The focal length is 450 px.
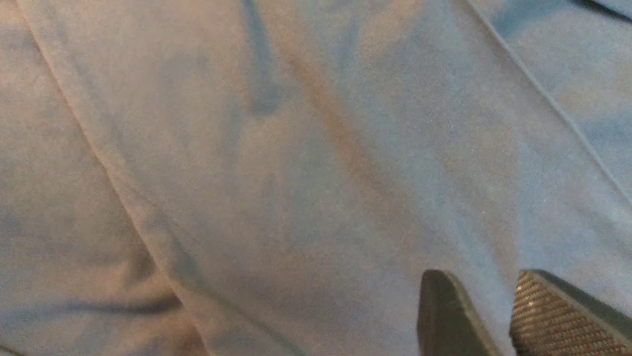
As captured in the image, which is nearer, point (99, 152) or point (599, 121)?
point (99, 152)

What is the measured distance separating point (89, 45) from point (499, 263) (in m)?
0.209

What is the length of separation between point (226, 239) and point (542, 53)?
17.3 centimetres

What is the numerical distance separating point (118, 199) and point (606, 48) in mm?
239

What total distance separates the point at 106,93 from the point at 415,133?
0.455ft

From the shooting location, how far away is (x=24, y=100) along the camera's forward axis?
19.2 cm

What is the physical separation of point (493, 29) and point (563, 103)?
0.049 metres

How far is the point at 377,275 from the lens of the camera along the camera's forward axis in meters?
0.204

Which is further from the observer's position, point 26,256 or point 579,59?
point 579,59

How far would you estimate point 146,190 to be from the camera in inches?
7.69

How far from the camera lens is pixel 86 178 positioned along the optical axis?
193mm

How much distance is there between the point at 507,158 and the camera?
213 mm

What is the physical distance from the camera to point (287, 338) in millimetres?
198

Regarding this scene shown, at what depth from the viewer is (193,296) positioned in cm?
19.5

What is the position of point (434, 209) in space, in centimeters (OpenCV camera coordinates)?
(5.1, 1.1, 20.8)

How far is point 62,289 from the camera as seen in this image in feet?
0.621

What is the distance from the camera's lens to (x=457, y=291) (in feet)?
0.323

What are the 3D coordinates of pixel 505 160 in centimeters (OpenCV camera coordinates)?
(8.5, -1.2, 21.2)

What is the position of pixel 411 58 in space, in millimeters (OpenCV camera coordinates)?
(40, -60, 210)

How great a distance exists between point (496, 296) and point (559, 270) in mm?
33

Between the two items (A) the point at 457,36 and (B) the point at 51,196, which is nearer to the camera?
(B) the point at 51,196
